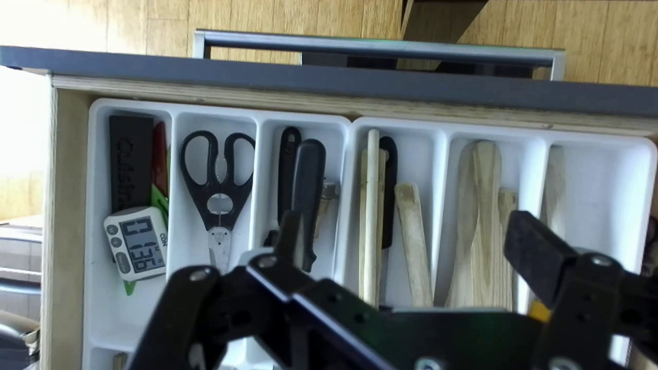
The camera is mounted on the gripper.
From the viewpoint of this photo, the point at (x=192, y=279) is 105 millimetres away.
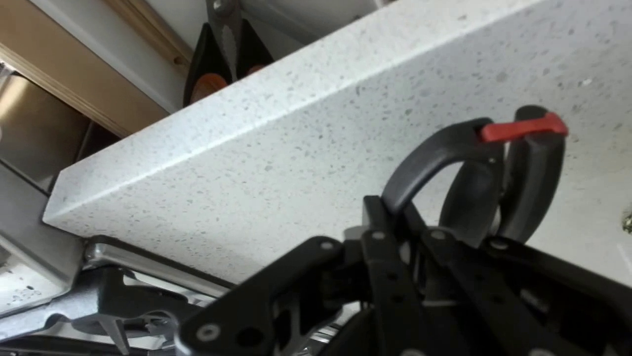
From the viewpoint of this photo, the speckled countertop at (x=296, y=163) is 194 millimetres away.
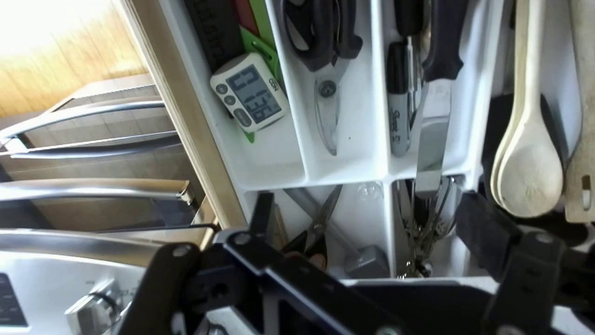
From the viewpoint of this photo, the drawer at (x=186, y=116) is 339 millimetres away.
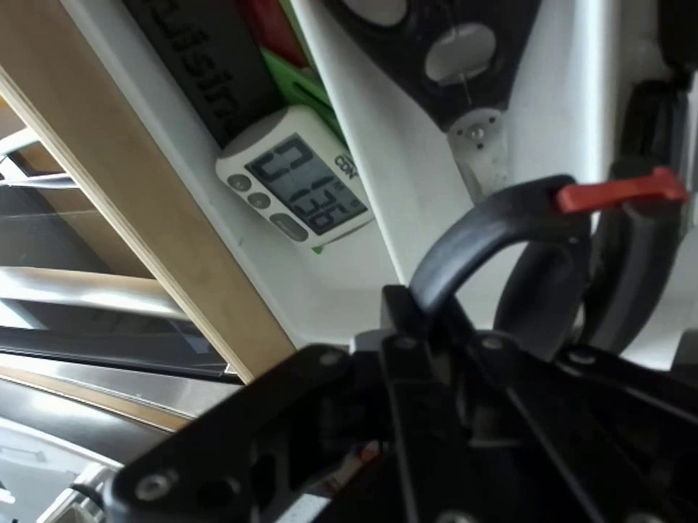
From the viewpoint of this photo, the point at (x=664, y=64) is 180 millimetres away.
